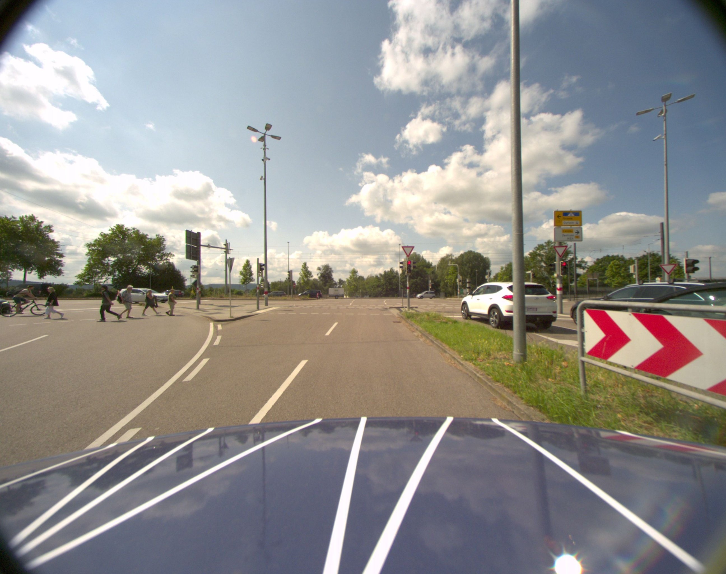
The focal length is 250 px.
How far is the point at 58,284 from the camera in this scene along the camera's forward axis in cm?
5206

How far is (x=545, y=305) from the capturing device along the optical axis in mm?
8091

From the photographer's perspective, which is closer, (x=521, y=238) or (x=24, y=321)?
(x=521, y=238)

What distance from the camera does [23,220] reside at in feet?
165

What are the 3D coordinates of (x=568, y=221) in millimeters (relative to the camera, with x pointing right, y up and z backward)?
(12152, 4028, -15160)

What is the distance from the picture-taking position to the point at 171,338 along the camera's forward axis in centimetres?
866

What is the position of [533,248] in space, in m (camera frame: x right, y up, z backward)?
(49.62, 12.17, -74.75)

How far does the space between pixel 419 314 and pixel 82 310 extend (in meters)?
23.1

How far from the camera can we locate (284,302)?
25668mm

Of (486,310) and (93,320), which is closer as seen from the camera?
(486,310)

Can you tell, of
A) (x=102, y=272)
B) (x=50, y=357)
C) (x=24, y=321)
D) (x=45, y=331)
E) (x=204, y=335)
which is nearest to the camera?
(x=50, y=357)

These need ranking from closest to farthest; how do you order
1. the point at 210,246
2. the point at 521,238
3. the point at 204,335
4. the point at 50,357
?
the point at 521,238
the point at 50,357
the point at 204,335
the point at 210,246

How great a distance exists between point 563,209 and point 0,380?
22.4 meters

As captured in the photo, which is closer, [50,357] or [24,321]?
[50,357]

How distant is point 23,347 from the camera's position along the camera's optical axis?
24.9 ft

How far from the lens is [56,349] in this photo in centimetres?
735

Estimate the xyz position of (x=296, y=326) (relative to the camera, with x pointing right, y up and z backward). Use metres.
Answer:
(-2.92, -1.57, -11.03)

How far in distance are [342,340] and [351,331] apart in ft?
5.40

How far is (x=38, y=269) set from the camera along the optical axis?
171ft

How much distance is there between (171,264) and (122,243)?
8.76 metres

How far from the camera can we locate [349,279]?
58625 mm

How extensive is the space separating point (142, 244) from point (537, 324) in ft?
216

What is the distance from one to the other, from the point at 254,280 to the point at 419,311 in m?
51.2
